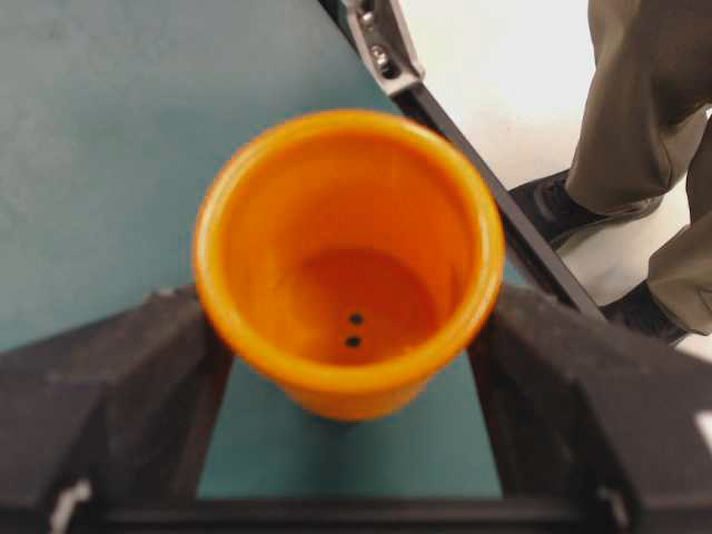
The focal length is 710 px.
- How far is the spot at pixel (319, 490) located from the cup at (344, 255)? I need it in inches. Answer in JSON.
- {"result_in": 2.5}
- In this picture, how far from the camera is the cup at (344, 255)? I need it in inches. Answer in JSON.
- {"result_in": 6.6}
- I'd like to know the distance between the spot at pixel (306, 292) and the spot at pixel (464, 79). I need it in inches. Answer in JSON.
- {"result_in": 38.5}
- In terms of distance from the camera, does the spot at pixel (184, 268) exceed the spot at pixel (464, 79)? Answer in JSON.
- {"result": false}
- What is the true 3D distance from the spot at pixel (184, 268) to the spot at pixel (376, 263)? I need it in inches. Answer in JSON.
- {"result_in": 2.6}
- Tell me the distance between the camera and the spot at pixel (306, 292). I need it in inches. Answer in JSON.
- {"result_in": 6.6}
- In terms of distance to the camera, which is greater: the spot at pixel (198, 32) or the spot at pixel (319, 490)? Answer in JSON.
- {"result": "spot at pixel (198, 32)"}
